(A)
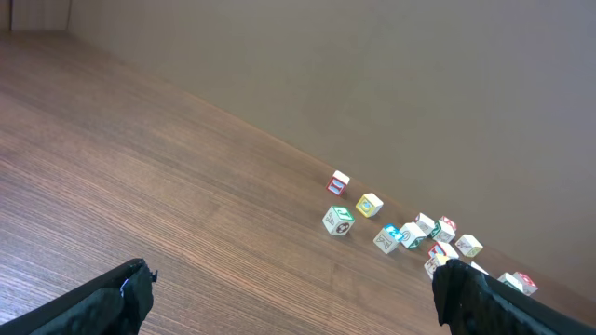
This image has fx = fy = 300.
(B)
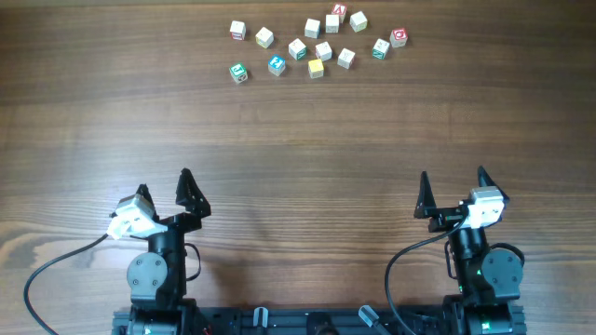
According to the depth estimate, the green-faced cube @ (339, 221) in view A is 0.426 m from the camera.
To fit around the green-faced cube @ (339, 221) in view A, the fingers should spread 0.040 m.
